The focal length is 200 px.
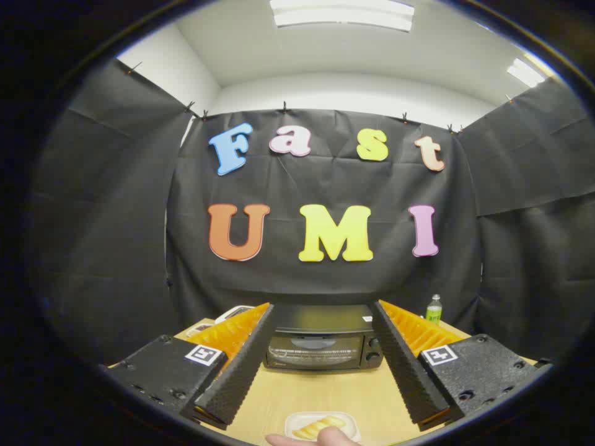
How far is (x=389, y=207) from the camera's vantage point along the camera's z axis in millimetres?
926

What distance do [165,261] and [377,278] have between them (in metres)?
1.062

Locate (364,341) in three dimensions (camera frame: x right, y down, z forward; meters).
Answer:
(0.151, 0.334, 0.382)

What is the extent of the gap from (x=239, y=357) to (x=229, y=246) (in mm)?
864

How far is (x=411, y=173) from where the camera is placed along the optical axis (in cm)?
95.8

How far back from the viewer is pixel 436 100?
1.170 m

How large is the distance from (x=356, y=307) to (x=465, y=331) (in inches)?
34.63

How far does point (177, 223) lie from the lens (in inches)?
34.63

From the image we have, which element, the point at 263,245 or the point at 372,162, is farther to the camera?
the point at 372,162

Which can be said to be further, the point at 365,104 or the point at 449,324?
the point at 365,104

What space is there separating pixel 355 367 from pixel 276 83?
206.2 cm

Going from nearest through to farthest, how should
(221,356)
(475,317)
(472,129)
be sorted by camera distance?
1. (221,356)
2. (475,317)
3. (472,129)

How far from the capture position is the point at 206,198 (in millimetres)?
940

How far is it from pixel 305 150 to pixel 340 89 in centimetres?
86.5

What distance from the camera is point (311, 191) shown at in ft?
3.152

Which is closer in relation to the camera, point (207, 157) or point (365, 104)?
point (207, 157)

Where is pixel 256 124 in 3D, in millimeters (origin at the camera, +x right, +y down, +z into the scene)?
(-274, -684, 1055)

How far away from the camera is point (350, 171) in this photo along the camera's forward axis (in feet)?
3.225

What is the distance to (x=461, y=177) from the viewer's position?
35.74 inches

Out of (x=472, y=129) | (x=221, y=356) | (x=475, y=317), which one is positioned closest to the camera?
(x=221, y=356)

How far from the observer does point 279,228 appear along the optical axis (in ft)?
2.983

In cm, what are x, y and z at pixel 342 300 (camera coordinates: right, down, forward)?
(18.8, 39.4, 80.0)

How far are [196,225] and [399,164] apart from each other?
1.153 m
